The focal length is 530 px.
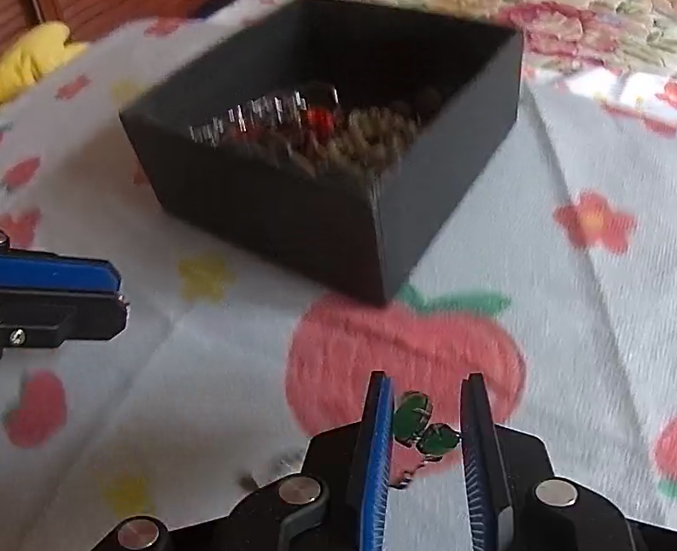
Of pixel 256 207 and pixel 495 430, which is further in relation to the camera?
pixel 256 207

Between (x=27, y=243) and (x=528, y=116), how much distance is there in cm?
27.4

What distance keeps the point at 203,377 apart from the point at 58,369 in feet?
0.228

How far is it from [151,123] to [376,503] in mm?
163

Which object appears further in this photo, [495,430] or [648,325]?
[648,325]

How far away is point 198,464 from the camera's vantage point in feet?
0.529

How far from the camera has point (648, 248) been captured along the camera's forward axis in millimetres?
185

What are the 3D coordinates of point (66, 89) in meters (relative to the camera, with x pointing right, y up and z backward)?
(-0.227, 0.145, -0.367)

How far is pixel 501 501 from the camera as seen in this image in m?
0.075

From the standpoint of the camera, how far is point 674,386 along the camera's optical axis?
0.147 m

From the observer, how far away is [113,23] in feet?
2.938

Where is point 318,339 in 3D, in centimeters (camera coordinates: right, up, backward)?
(-0.7, -2.2, -18.5)

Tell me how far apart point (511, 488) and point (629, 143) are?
21.3cm

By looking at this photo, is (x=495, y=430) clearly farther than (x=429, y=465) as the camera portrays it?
No

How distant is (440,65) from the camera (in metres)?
0.230

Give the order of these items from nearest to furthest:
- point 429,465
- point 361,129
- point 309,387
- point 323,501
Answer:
point 323,501
point 429,465
point 309,387
point 361,129

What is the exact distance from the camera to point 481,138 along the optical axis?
0.667 ft

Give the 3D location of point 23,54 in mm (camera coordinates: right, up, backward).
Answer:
(-423, 275, -552)

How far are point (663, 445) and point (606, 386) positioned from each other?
0.028 metres

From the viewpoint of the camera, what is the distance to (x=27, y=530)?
0.151 meters

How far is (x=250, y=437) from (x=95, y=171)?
196mm

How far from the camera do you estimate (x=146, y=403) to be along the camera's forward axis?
0.587 feet

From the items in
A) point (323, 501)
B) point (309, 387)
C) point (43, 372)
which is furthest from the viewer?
point (43, 372)
